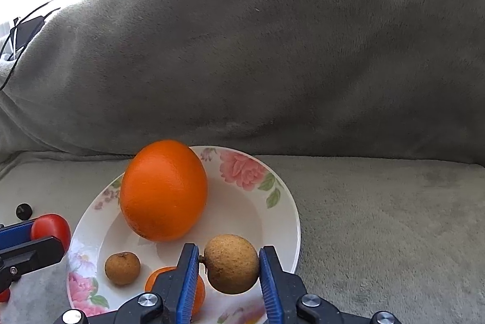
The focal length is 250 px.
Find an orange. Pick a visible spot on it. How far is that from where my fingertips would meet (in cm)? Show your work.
Where the fingertips would meet: pixel (227, 258), depth ≈ 12.9 cm
Orange: pixel (163, 191), depth ≈ 16.2 cm
Forward = object depth − fingertip depth = 16.2 − 12.9 = 3.3 cm
Right of the fingertips ≈ -4.1 cm
Down from the fingertips ≈ -3.5 cm
Total distance = √(forward² + right² + down²) = √(3.3² + (-4.1)² + (-3.5)²) = 6.3 cm
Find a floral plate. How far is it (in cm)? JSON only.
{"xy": [250, 204], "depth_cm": 18.9}
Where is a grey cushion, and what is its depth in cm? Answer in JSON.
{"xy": [419, 241], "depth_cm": 14.7}
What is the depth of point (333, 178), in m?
0.207
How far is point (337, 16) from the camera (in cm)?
12.9
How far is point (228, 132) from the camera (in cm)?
24.2
